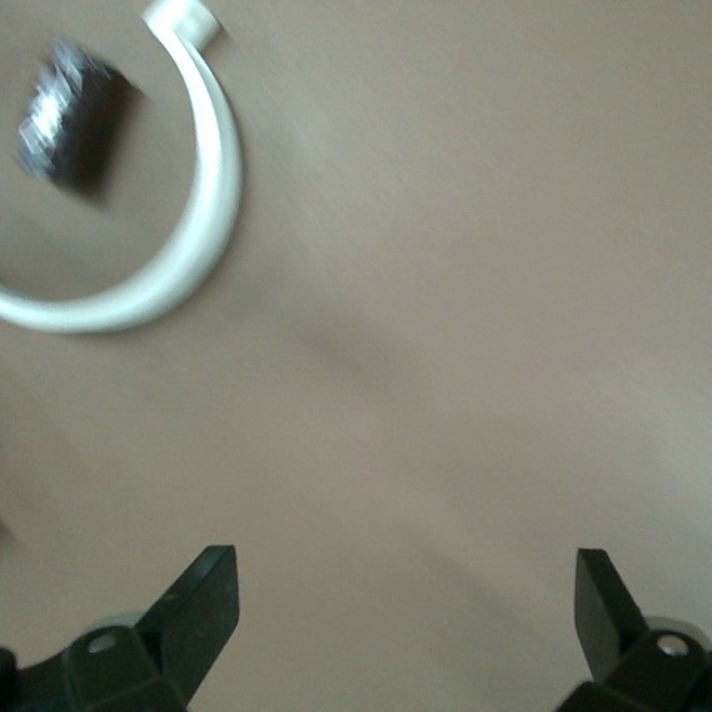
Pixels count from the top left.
Relative to my gripper, is the white curved strip on the left or the right? Answer: I'd say left.
How far ahead of your fingertips is the white curved strip, counting only the way the gripper faces? Answer: Still 0.122 meters.
If I want the jaws centered on the white curved strip vertically in the wrist view, how far up or down do I go? Answer: 0.210 meters up in the tool frame.
